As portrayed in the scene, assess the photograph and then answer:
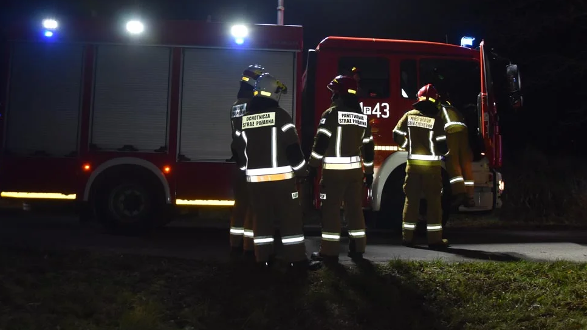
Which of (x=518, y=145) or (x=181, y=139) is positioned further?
(x=518, y=145)

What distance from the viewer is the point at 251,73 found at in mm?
6162

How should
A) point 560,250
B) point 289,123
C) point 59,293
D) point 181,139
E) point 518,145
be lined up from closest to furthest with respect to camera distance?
point 59,293, point 289,123, point 560,250, point 181,139, point 518,145

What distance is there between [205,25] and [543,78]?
13.1m

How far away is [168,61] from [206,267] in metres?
3.81

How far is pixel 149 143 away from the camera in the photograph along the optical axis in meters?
8.44

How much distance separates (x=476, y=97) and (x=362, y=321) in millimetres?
4682

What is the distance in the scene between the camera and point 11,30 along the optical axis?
8614 mm

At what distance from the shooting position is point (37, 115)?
854cm

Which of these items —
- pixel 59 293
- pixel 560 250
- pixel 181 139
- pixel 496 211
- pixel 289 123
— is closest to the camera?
pixel 59 293

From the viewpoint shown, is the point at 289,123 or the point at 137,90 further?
the point at 137,90

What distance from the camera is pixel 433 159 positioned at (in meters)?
7.00

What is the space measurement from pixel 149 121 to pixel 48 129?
1.36 metres

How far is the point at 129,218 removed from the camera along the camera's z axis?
8.25m

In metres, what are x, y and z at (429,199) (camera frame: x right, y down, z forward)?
(1.53, 0.39, 7.05)

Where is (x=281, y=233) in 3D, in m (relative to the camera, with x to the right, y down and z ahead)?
(-0.10, 0.61, 5.56)

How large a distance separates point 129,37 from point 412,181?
434 centimetres

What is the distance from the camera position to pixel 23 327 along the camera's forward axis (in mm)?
4094

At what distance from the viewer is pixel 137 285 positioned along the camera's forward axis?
199 inches

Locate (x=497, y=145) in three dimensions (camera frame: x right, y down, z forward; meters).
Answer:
(2.69, -0.26, 8.22)

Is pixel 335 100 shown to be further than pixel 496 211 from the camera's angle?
No

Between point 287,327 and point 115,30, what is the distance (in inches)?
220

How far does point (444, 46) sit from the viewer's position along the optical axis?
8295 mm
